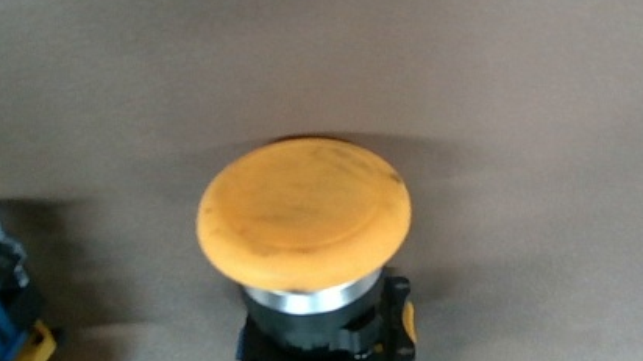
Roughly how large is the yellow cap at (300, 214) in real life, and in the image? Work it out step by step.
Actual size ≈ 3.8 cm
Edges: (198, 214), (409, 214)
Apparent size = 409 - 198 = 211 px
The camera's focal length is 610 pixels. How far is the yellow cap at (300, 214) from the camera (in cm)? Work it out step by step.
Distance from the camera = focal length * actual size / apparent size = 610 * 3.8 / 211 = 11.0 cm
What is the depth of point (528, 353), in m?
0.172
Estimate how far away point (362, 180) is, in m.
0.114
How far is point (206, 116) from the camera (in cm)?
12.2
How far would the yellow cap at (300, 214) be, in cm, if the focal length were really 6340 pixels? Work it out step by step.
Distance from the camera = focal length * actual size / apparent size = 6340 * 3.8 / 211 = 114.2 cm
